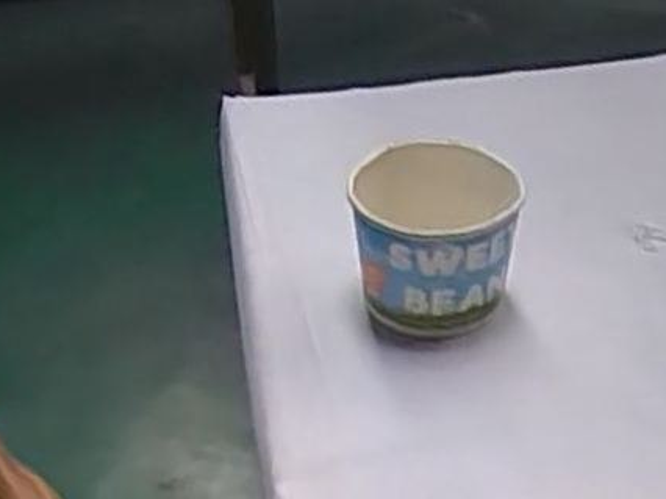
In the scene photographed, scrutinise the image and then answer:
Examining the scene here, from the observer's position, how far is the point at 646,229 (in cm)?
69.4

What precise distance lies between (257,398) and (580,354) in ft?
0.591

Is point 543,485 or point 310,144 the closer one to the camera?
point 543,485

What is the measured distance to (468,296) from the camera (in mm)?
616

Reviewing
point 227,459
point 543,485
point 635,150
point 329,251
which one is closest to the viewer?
point 543,485

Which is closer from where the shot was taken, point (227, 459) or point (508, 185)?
point (508, 185)

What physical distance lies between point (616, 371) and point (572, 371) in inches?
0.92

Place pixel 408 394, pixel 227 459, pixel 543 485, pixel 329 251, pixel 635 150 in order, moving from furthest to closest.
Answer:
pixel 227 459 > pixel 635 150 > pixel 329 251 > pixel 408 394 > pixel 543 485

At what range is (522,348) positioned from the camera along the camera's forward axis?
0.642 meters

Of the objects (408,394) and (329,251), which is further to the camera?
(329,251)

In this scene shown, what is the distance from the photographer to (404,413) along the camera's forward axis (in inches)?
23.84

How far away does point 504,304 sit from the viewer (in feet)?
2.148

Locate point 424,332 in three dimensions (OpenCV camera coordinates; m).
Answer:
(0.050, 0.045, 0.631)

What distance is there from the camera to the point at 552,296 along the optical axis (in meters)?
0.685

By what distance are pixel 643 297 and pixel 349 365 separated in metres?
0.176

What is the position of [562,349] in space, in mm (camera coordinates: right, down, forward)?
(128, 56, 639)

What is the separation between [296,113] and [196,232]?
1.147 meters

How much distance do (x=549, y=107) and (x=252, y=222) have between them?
27.4 centimetres

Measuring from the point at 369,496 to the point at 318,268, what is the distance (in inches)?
6.53

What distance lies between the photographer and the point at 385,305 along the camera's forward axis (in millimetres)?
633

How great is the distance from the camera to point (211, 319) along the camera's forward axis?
1828mm

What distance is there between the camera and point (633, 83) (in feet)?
2.880

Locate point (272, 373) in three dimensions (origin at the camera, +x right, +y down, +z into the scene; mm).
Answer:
(-32, 66, 625)
